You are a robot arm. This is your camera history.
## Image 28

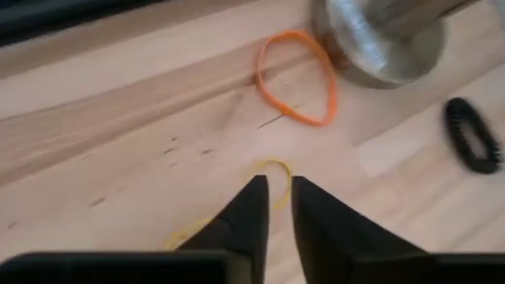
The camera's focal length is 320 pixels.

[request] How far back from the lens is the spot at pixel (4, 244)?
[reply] 14.6 cm
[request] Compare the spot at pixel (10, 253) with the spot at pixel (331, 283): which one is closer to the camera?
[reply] the spot at pixel (331, 283)
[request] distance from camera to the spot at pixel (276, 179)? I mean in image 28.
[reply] 18.7 cm
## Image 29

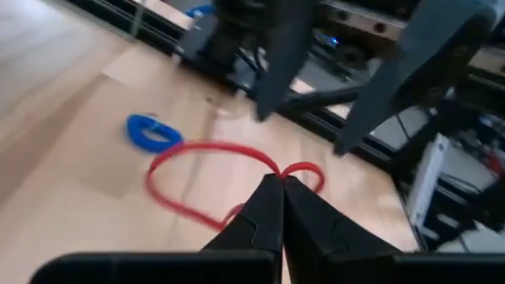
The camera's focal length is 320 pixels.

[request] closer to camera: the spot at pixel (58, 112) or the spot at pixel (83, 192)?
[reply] the spot at pixel (83, 192)
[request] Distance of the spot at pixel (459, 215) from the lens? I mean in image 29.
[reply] 59.5 cm
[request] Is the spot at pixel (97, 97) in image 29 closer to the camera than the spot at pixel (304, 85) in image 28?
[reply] no
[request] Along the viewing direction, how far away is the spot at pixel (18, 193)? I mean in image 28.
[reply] 15.1 cm
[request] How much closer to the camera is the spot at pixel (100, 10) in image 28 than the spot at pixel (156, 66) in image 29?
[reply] 25.6 cm
